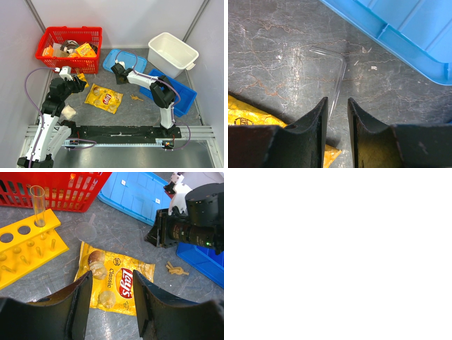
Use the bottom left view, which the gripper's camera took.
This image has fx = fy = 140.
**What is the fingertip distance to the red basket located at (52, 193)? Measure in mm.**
That's about 265 mm.

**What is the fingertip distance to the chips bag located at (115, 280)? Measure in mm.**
That's about 232 mm.

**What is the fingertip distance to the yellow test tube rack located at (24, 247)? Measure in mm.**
That's about 272 mm.

